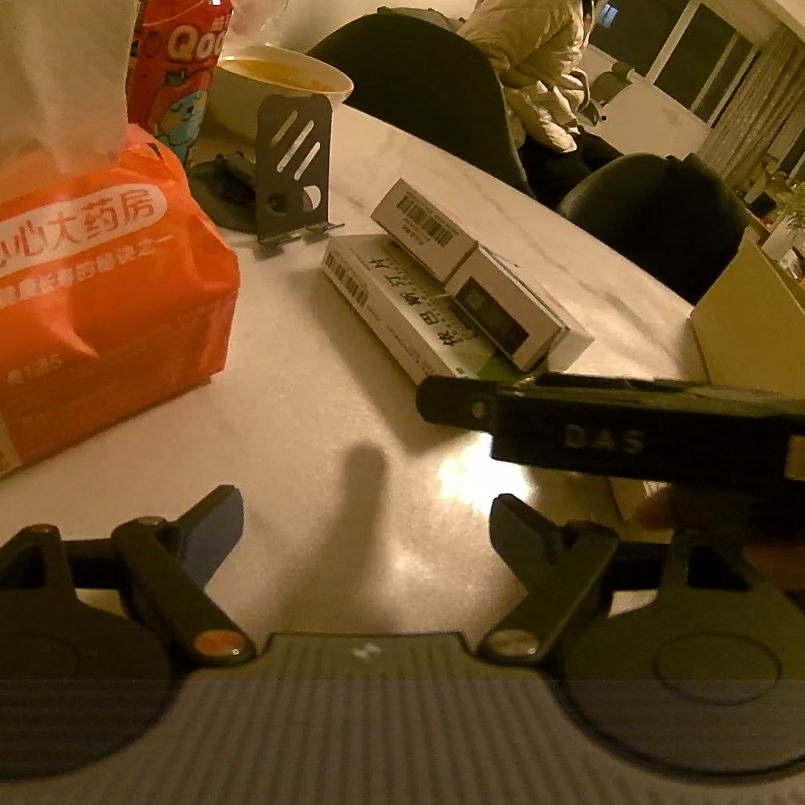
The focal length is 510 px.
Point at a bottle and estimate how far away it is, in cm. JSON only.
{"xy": [185, 8], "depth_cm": 16.9}
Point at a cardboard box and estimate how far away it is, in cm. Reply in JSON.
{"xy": [421, 226], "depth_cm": 24.1}
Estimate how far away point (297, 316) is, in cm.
23.7
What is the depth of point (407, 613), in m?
0.16
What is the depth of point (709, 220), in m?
0.79
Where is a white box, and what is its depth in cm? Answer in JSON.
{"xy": [510, 305], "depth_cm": 22.0}
